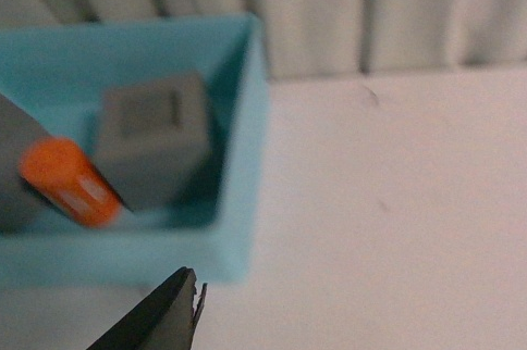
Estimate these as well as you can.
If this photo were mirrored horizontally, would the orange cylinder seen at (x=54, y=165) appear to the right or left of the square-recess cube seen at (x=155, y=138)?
right
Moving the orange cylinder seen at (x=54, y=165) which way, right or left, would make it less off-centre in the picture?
right
